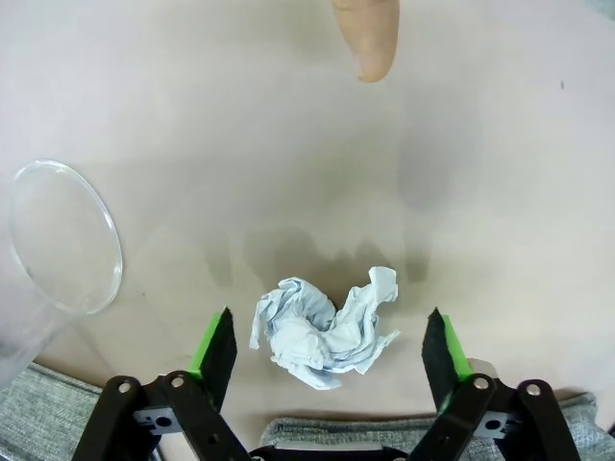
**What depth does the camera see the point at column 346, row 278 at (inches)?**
6.3 inches

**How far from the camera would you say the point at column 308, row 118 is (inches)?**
5.4 inches

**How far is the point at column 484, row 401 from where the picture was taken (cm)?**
8.2 centimetres

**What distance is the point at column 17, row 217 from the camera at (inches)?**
5.3 inches

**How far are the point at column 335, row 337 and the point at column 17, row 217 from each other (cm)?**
16.8 centimetres

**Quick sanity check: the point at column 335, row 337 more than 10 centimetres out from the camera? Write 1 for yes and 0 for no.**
1

